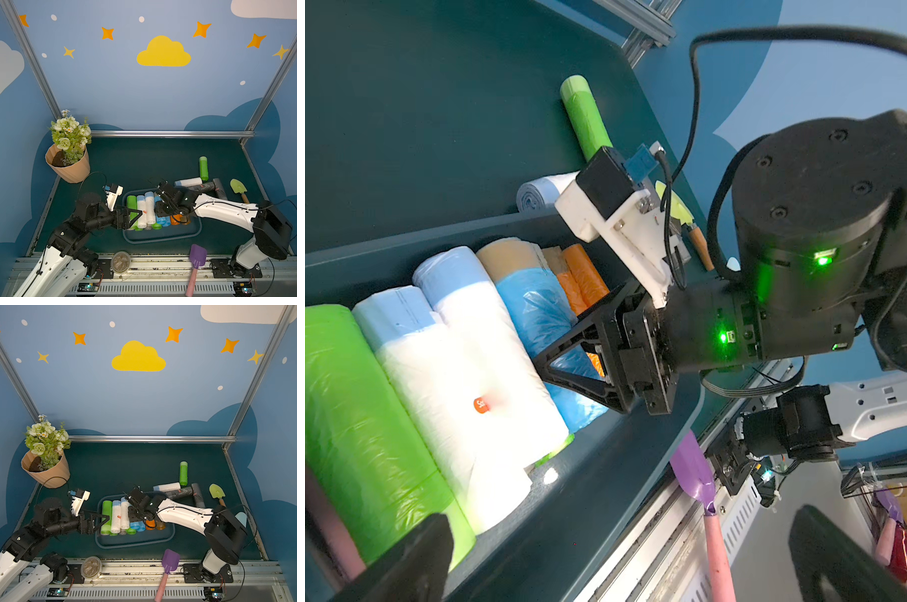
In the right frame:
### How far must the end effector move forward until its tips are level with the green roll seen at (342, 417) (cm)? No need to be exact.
About 6 centimeters

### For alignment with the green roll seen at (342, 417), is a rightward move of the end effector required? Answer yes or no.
No

